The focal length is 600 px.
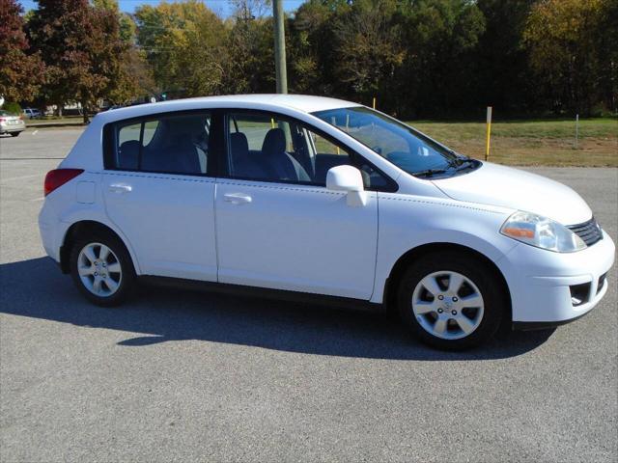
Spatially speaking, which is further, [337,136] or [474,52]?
[474,52]

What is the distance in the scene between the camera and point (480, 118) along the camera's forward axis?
140ft

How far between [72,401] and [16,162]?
17.2 m

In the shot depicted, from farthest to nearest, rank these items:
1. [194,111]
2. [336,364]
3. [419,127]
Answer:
[419,127]
[194,111]
[336,364]

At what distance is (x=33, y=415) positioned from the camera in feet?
11.6

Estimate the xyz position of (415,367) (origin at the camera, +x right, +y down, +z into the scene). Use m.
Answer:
(0.71, 0.90, 4.00)

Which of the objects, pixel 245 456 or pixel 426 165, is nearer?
pixel 245 456

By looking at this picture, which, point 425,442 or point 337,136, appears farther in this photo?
point 337,136

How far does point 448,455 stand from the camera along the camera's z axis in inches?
118

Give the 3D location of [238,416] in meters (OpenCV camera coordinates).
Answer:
(-0.40, 1.06, 3.44)

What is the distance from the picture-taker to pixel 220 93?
4628 cm

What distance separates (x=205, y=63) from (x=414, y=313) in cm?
4626

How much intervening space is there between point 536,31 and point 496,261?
40.3 m

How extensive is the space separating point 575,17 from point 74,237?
127 ft

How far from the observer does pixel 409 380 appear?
3.81 metres

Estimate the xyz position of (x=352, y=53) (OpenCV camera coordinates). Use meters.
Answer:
(3.43, -13.90, 47.03)

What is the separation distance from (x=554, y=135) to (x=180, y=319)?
876 inches

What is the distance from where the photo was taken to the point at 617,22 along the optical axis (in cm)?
3594

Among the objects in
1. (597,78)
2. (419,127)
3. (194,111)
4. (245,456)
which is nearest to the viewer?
(245,456)

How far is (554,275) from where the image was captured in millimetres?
3840

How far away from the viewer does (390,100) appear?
4722 centimetres

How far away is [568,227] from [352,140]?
5.18 feet

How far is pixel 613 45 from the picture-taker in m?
36.5
